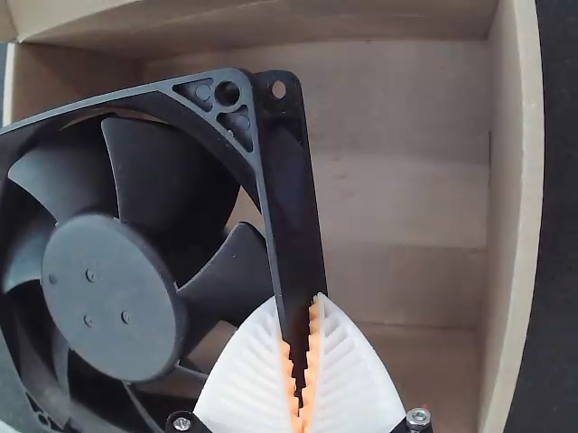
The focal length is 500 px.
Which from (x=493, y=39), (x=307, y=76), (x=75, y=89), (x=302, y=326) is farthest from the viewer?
(x=307, y=76)

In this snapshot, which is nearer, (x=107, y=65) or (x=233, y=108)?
(x=233, y=108)

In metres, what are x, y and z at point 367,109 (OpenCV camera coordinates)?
(0.029, -0.049, 0.199)

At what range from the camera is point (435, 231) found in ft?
0.65

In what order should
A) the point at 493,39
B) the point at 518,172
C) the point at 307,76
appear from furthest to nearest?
the point at 307,76
the point at 493,39
the point at 518,172

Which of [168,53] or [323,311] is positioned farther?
[168,53]

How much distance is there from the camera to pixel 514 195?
0.12 metres

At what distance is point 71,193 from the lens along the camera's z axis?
0.13m

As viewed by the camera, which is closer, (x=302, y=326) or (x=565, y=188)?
(x=302, y=326)

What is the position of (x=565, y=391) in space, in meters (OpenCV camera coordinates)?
(0.127, 0.078, 0.189)

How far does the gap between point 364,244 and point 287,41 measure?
0.09m

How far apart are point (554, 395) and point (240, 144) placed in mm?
184

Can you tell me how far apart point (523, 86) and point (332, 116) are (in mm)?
112

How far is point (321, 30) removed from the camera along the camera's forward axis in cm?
18.0

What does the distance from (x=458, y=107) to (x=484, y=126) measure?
13 mm

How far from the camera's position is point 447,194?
0.19 meters

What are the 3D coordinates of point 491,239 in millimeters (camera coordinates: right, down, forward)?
(71, 4, 169)

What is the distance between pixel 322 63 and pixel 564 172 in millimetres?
113

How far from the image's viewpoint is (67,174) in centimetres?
13.2

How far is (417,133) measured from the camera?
194 millimetres

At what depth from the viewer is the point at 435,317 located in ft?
0.67

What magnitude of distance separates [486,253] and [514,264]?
0.278 ft

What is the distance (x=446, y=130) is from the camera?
0.19 metres
